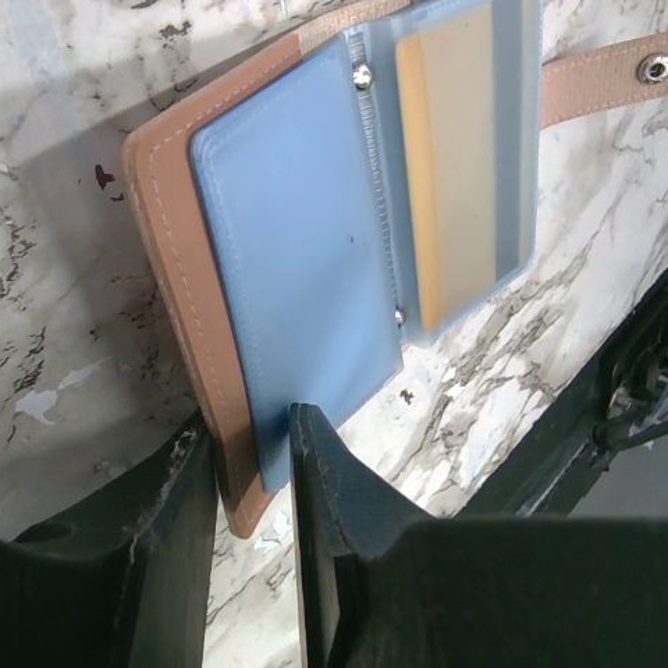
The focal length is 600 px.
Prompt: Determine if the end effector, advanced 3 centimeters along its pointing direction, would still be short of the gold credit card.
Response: yes

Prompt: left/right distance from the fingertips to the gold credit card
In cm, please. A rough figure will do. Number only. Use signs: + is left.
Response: -5

